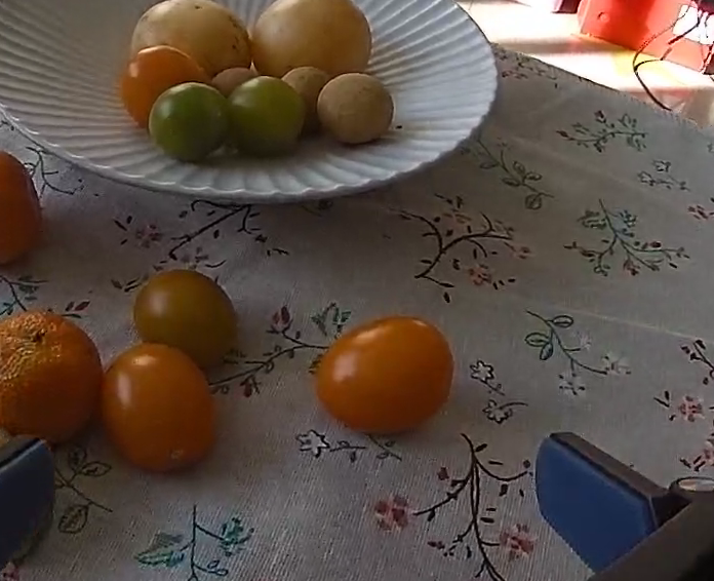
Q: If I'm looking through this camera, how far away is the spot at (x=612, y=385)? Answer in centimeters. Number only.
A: 24.7
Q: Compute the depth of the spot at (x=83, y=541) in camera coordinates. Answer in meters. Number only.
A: 0.181
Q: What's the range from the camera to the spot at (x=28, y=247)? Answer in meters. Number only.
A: 0.234
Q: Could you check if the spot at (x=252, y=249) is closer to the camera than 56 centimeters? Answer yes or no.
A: yes
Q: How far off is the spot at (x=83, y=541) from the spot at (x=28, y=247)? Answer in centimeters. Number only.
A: 10.2
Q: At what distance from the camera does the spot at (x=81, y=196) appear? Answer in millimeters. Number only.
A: 260
